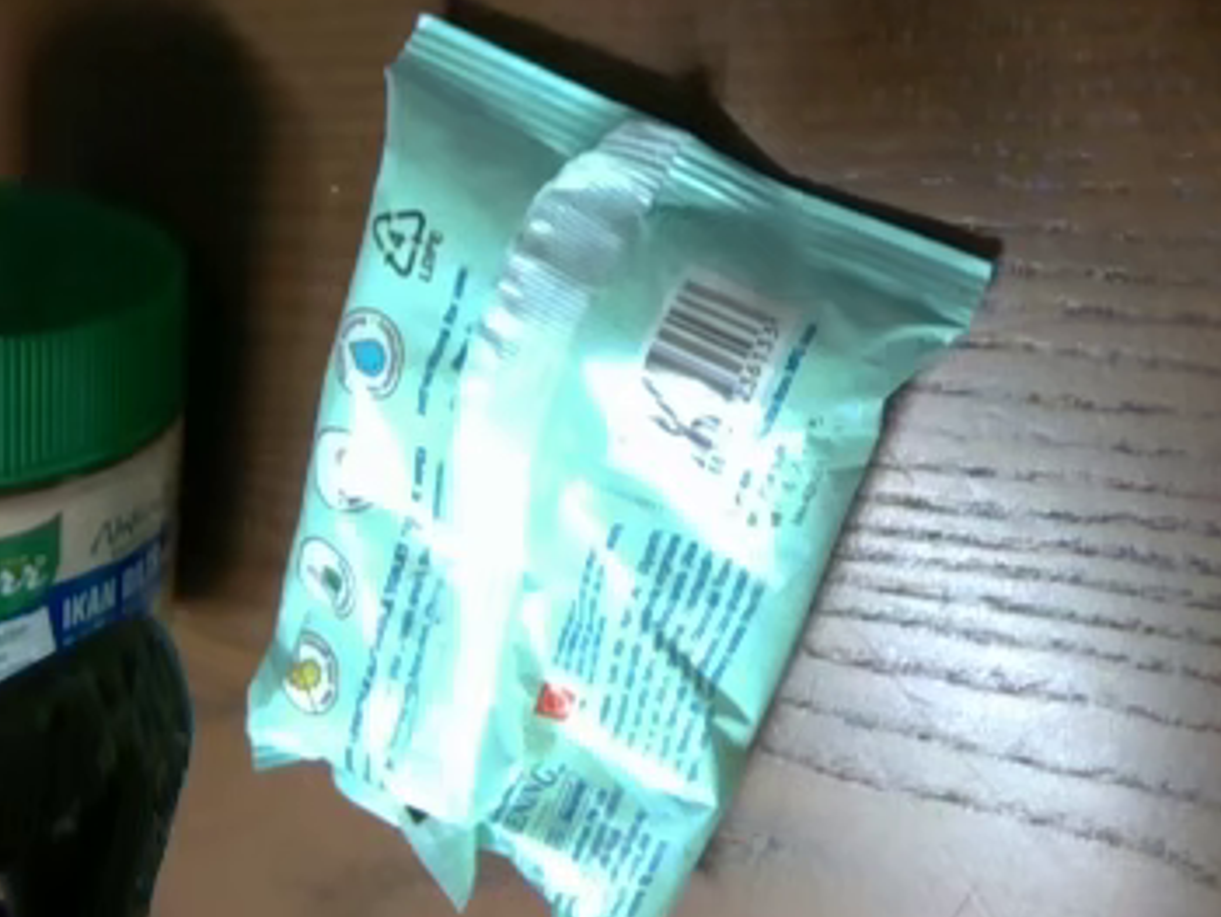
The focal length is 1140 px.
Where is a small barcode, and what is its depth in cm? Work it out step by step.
Pixel: (720, 329)
Edge pixels: (674, 435), (736, 295)
Span in the image = √((736 - 674)² + (435 - 295)²) = 153 px
True span ≈ 1.9 cm
Distance from the camera = focal length × true span / span in the image = 1140 × 1.9 / 153 = 14.2 cm
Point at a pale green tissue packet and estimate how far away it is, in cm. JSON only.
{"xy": [633, 336], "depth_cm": 14.0}
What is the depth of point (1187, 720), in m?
0.145
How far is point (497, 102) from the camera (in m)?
0.155
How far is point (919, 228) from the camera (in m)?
0.144
